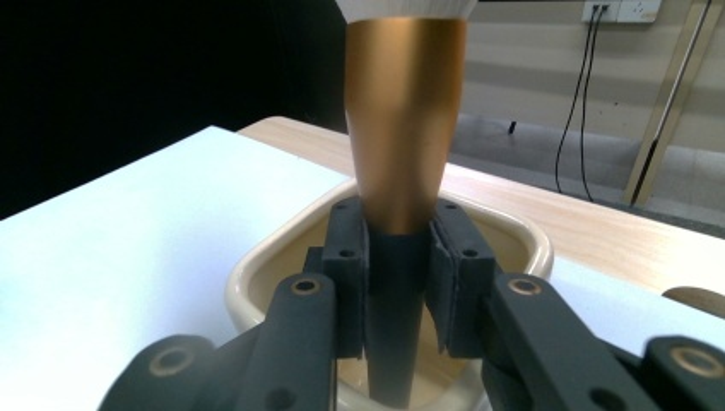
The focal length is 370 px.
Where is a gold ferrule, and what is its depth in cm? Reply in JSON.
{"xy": [406, 50], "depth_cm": 7.0}
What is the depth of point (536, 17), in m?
1.127
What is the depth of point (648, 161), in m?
1.155
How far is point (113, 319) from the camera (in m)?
0.253
